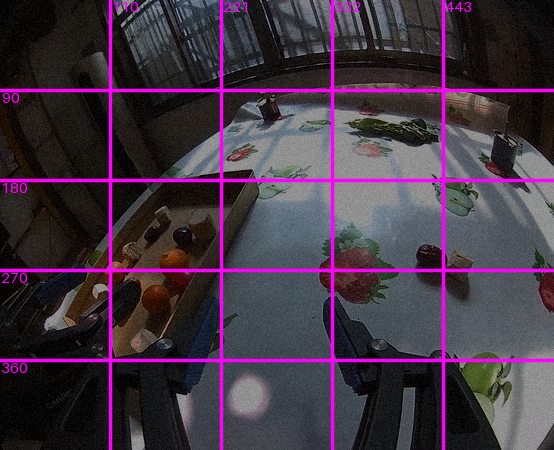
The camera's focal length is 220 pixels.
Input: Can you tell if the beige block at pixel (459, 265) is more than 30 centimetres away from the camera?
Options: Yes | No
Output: No
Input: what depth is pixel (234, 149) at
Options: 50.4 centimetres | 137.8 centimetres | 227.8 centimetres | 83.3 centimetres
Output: 50.4 centimetres
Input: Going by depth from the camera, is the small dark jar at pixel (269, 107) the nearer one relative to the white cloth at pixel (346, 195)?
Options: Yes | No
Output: No
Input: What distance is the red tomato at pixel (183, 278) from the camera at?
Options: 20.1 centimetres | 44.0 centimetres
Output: 20.1 centimetres
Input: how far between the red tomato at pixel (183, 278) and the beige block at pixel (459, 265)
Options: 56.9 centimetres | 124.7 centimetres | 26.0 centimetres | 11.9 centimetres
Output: 26.0 centimetres
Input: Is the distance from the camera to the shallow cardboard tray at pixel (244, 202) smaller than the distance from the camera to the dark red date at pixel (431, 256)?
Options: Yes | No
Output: No
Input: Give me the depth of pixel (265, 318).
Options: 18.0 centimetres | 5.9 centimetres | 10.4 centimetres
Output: 18.0 centimetres
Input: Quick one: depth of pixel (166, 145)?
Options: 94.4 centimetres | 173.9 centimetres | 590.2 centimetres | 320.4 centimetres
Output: 173.9 centimetres
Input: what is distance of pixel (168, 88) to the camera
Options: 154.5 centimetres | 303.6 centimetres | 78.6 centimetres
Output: 154.5 centimetres
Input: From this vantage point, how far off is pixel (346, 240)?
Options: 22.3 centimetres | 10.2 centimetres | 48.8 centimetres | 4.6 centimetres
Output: 22.3 centimetres
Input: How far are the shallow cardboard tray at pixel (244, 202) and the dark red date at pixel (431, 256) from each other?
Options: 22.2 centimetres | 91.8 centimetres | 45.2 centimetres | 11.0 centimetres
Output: 22.2 centimetres
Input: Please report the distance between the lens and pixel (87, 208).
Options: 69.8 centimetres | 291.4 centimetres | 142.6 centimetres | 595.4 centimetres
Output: 142.6 centimetres
